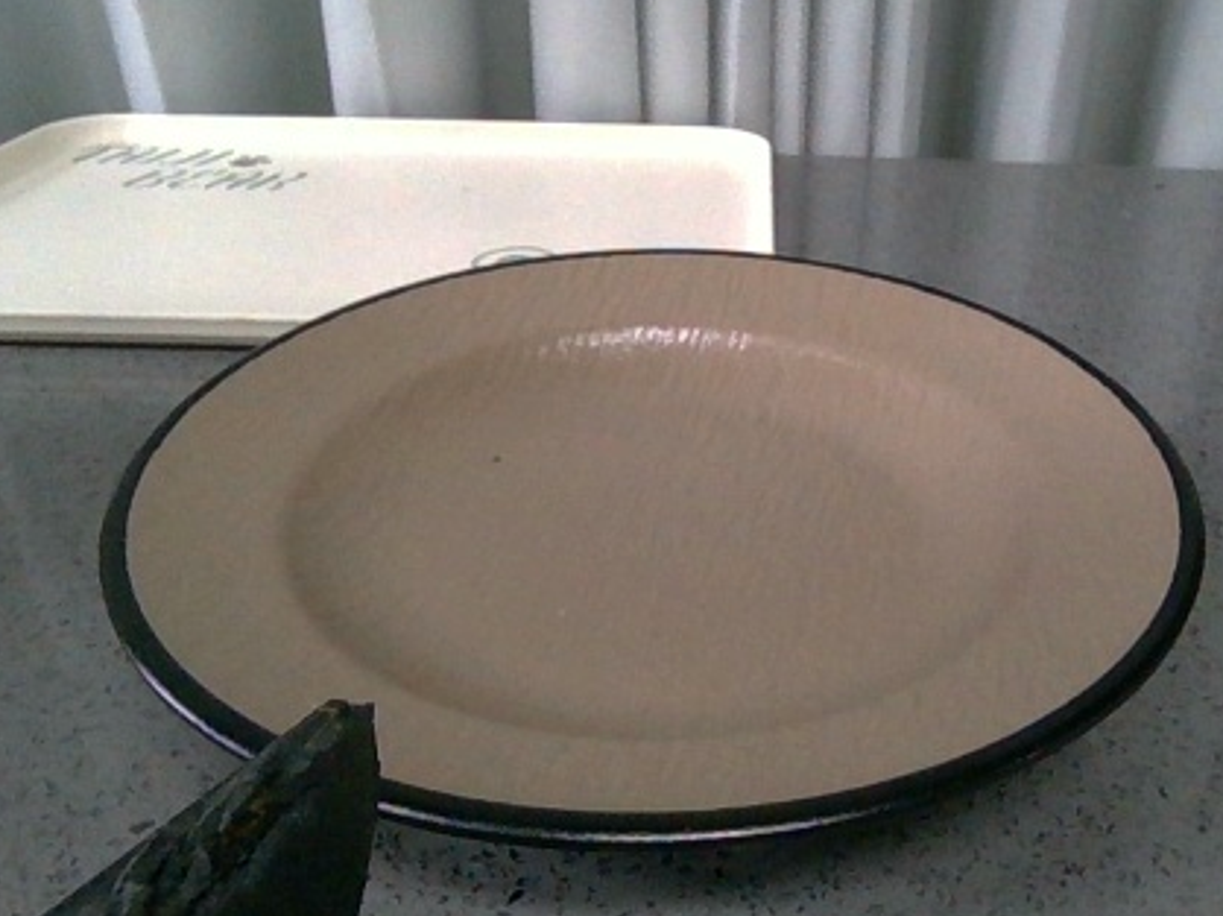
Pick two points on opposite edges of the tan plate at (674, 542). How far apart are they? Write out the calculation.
Actual size ≈ 20.7 cm
Edges: (103, 562), (1200, 530)
Size in pixels = √((1200 - 103)² + (562 - 530)²) = 1097 px
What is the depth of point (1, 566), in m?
0.292
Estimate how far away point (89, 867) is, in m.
0.211
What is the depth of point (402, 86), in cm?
63.0
